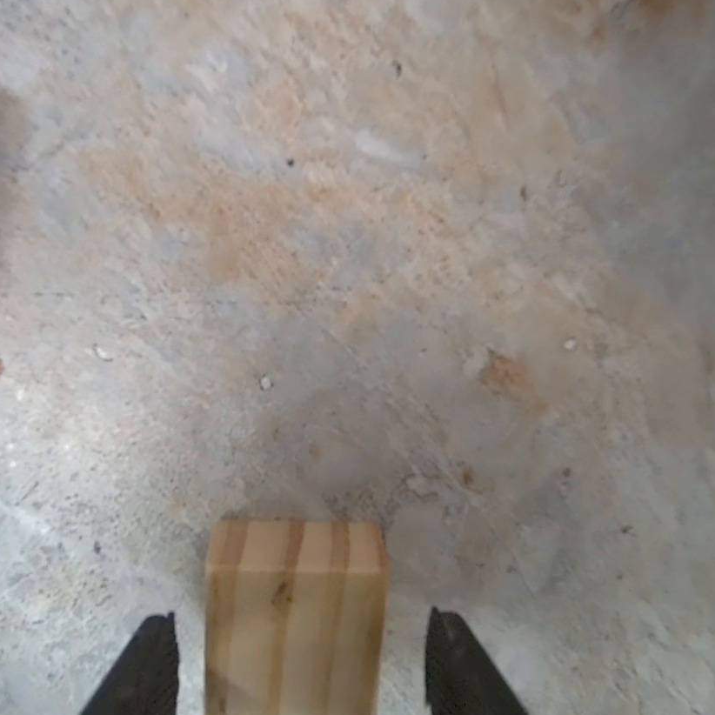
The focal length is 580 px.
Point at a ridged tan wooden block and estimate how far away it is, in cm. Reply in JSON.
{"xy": [297, 577], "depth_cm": 9.3}
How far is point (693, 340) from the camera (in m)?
0.10
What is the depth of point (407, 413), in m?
0.10
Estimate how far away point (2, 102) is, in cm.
9.3
